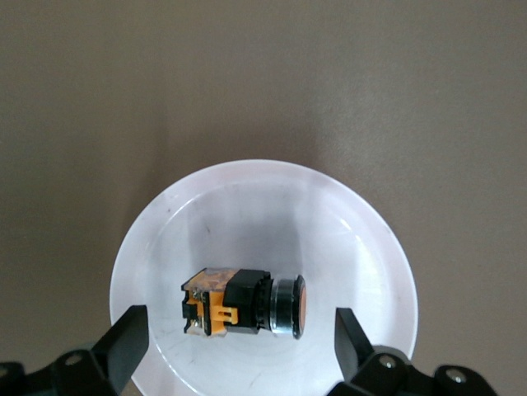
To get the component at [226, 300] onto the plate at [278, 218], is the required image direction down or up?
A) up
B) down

A)

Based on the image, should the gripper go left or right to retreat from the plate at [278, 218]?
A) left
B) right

A)

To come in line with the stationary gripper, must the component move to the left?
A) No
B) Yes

A)

